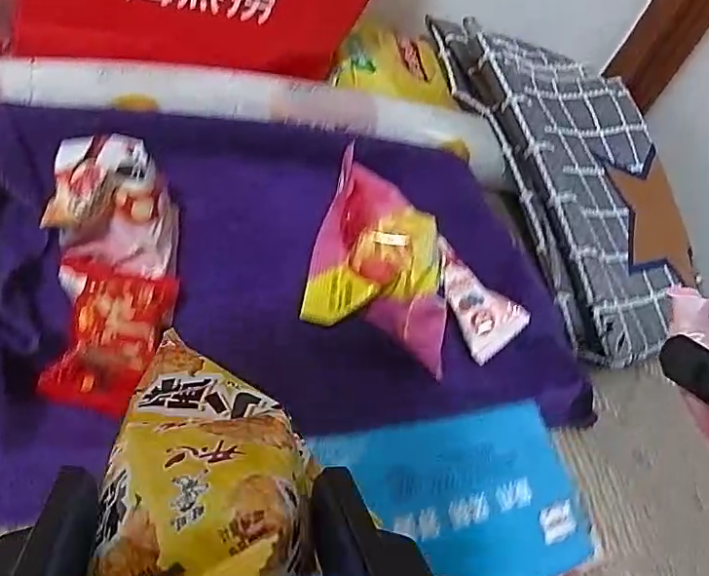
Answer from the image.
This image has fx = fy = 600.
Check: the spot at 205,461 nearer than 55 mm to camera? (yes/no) no
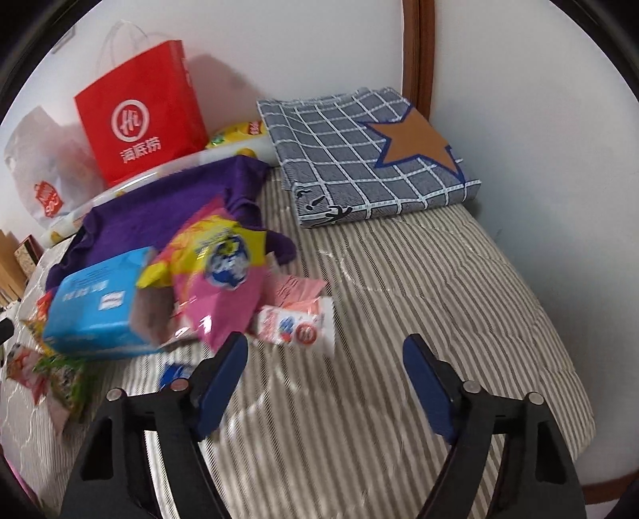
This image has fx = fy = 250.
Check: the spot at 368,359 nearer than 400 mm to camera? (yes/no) yes
